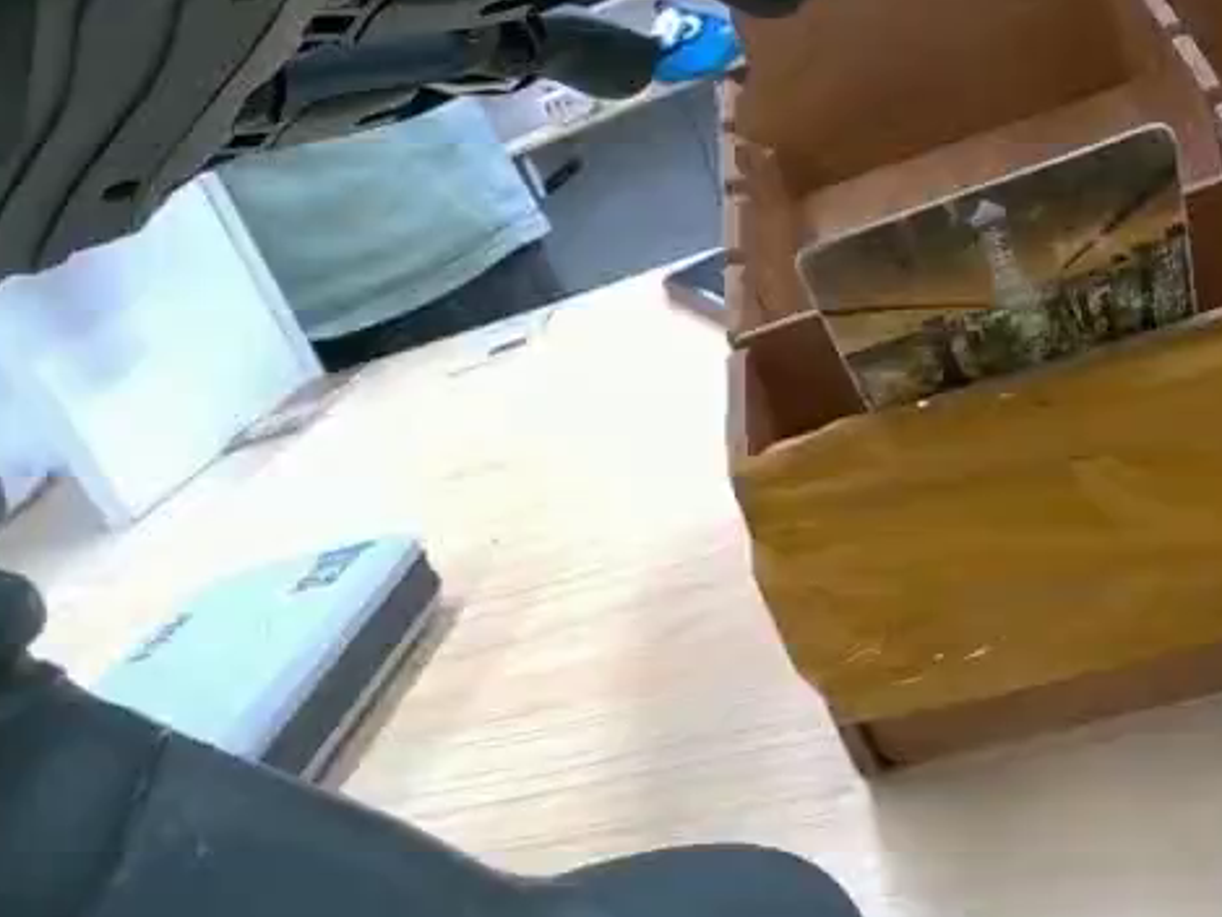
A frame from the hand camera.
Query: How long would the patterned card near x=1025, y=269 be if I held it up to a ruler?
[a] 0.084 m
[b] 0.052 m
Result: b
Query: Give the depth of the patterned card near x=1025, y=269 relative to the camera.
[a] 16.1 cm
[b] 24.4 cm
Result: a
